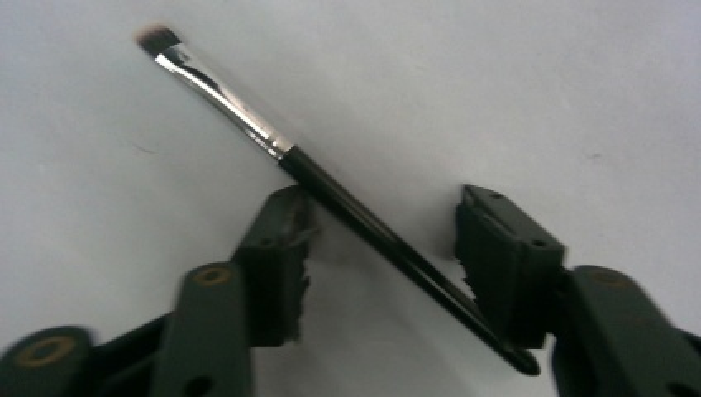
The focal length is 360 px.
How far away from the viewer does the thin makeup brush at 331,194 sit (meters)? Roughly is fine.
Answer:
0.10 m from the camera.
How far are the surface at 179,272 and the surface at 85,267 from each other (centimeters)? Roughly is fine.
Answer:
Somewhere around 3 cm.
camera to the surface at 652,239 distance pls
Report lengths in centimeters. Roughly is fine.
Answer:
Estimated at 11 cm.
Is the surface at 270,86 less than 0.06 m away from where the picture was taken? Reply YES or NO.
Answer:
NO
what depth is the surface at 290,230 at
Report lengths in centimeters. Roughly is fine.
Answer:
The camera is 7 cm from the surface at 290,230.
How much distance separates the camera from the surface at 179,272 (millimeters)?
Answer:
Close to 111 mm.
